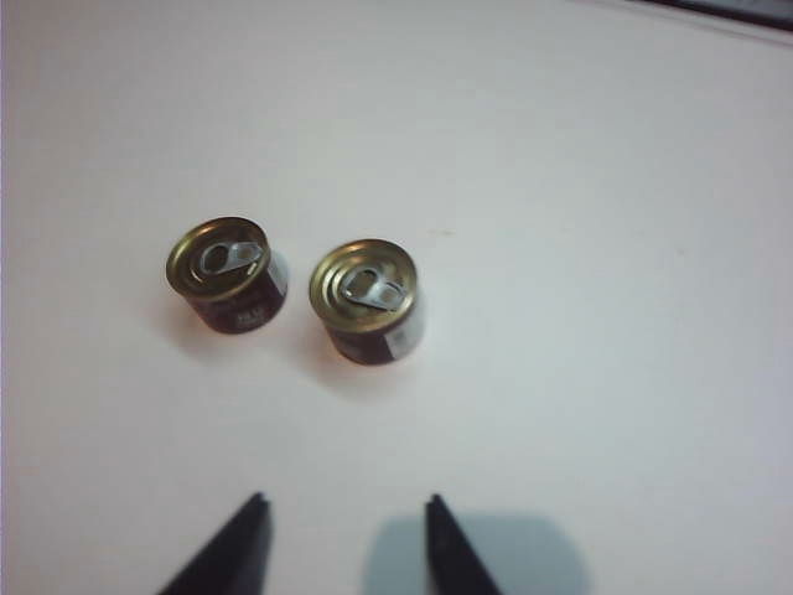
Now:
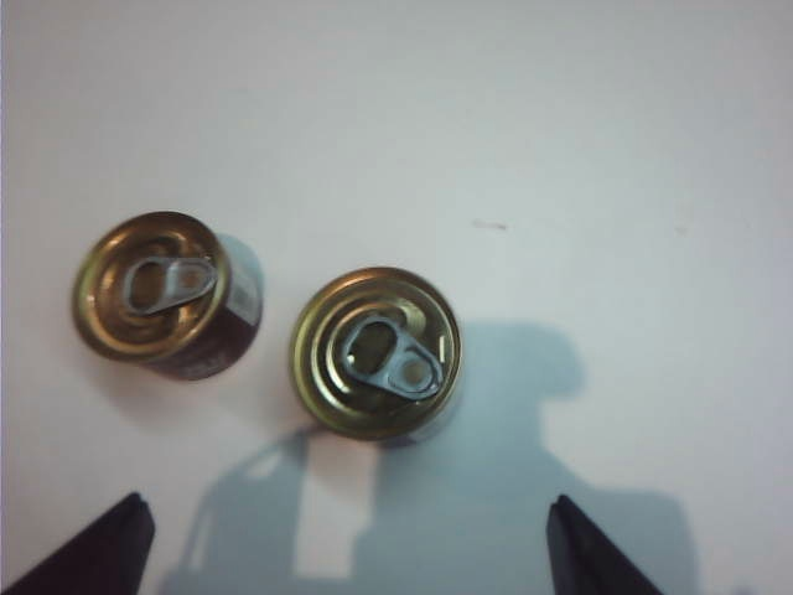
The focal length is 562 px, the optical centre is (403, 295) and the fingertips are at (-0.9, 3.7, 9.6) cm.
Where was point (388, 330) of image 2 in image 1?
[372, 274]
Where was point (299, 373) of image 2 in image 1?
[315, 297]
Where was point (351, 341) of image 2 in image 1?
[349, 279]
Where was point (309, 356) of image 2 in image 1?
[322, 287]
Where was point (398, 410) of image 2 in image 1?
[376, 317]
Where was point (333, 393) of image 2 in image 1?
[336, 308]
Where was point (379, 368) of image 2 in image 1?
[366, 294]
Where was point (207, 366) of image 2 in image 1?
[251, 317]
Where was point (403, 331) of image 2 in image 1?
[382, 275]
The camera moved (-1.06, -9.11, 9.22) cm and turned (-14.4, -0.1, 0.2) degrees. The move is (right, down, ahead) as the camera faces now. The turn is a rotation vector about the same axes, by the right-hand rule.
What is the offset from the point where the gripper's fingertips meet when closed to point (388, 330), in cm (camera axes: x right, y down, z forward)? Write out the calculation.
Same point in image 1: (372, 274)
Lens distortion: small
Corrected for the turn = (372, 274) rotated by (14.4, 0.1, -0.2) degrees = (371, 128)
Shift in y = 128 - 330 = -202 px
Pixels from centre = 128 - 295 = -167 px
Depth = (focal length * move down - pixels from centre * move ahead) / shift = (562 * (-9.11) - (-167) * 9.22) / (-202) = (-5119.82 - (-1539.74)) / (-202) = -3580.08 / (-202) = 17.7 cm
Right of the camera = (x - centre x) * depth / focal length = (388 - 403) * 17.7 / 562 = -0.5 cm
Down from the camera = (y - centre y) * depth / focal length = (330 - 295) * 17.7 / 562 = 1.1 cm
From the fingertips = (right, down, depth) - fingertips = (-0.5, 1.1, 17.7) - (-0.9, 3.7, 9.6) = (0.4, -2.6, 8.1) cm
Would closing now pinch that exact spot? no
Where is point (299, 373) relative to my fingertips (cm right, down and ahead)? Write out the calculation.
Same point in image 1: (315, 297)
Lens distortion: small
Corrected for the turn = (315, 297) rotated by (14.4, 0.1, -0.2) degrees = (313, 153)
Shift in y = 153 - 373 = -220 px
Pixels from centre = 153 - 295 = -142 px
Depth = (focal length * move down - pixels from centre * move ahead) / shift = (562 * (-9.11) - (-142) * 9.22) / (-220) = (-5119.82 - (-1309.24)) / (-220) = -3810.58 / (-220) = 17.3 cm
Right of the camera = (x - centre x) * depth / focal length = (299 - 403) * 17.3 / 562 = -3.2 cm
Down from the camera = (y - centre y) * depth / focal length = (373 - 295) * 17.3 / 562 = 2.4 cm
From the fingertips = (right, down, depth) - fingertips = (-3.2, 2.4, 17.3) - (-0.9, 3.7, 9.6) = (-2.3, -1.3, 7.7) cm
Would closing now pinch that exact spot? no
